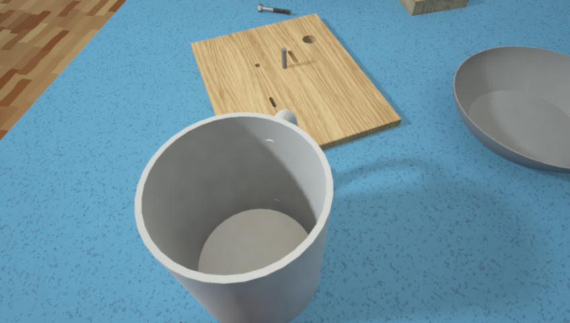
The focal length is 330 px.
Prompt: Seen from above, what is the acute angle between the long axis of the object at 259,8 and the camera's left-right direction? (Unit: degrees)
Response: 18

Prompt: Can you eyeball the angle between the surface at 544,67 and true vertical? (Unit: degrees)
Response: 35

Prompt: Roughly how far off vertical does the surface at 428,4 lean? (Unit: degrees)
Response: 0

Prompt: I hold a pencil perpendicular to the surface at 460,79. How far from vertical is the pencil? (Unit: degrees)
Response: 60

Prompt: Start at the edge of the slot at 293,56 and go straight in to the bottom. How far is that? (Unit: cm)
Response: 0.6

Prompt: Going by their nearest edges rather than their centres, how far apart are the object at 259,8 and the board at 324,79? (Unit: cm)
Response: 1.9

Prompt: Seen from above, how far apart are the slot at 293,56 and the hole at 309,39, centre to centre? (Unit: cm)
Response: 3.7

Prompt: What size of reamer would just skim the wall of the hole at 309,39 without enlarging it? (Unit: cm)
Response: 1.6

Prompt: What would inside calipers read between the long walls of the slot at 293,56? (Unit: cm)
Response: 0.6

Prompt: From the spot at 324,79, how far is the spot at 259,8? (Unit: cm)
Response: 16.4

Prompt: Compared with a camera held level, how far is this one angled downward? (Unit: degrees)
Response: 54

